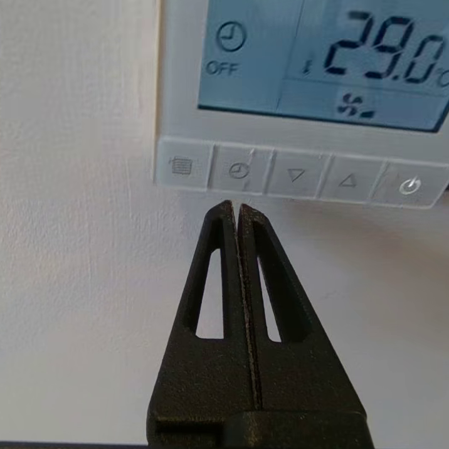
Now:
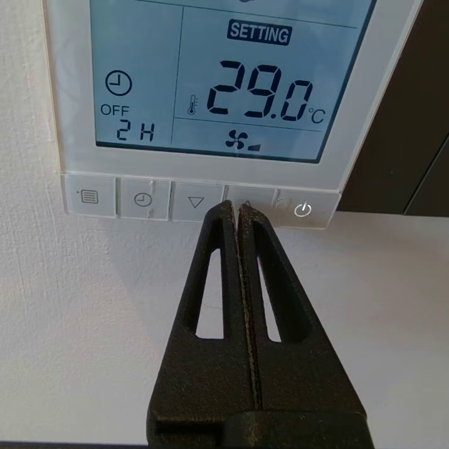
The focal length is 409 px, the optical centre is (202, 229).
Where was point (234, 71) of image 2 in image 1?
[362, 23]
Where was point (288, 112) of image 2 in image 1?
[413, 73]
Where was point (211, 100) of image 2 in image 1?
[330, 57]
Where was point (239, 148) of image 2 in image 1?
[351, 115]
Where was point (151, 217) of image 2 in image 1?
[245, 190]
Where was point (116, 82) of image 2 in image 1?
[229, 35]
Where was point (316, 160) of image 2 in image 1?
[434, 129]
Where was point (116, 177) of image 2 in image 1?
[214, 145]
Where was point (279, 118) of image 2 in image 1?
[402, 80]
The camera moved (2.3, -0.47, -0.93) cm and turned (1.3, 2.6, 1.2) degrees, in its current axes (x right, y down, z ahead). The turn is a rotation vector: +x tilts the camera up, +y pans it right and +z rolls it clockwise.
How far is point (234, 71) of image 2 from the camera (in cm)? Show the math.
Same point in image 1: (362, 23)
Lens distortion: small
With the camera's turn undone = (362, 23) rotated by (-1.3, -2.6, -1.2) degrees = (335, 35)
Shift in x = 335 − 234 = 101 px
Pixels from centre = 335 − 202 = 133 px
Depth = (focal length × move right − pixels from centre × move ahead) ÷ shift = (409 × 2.3 − 133 × (-0.93)) ÷ 101 = (940.7 − (-123.69)) ÷ 101 = 1064.39 ÷ 101 = 10.5 cm
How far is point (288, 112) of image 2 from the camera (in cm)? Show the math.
Same point in image 1: (413, 73)
Lens distortion: small
With the camera's turn undone = (413, 73) rotated by (-1.3, -2.6, -1.2) degrees = (385, 83)
Shift in x = 385 − 288 = 97 px
Pixels from centre = 385 − 202 = 183 px
Depth = (focal length × move right − pixels from centre × move ahead) ÷ shift = (409 × 2.3 − 183 × (-0.93)) ÷ 97 = (940.7 − (-170.19)) ÷ 97 = 1110.89 ÷ 97 = 11.5 cm
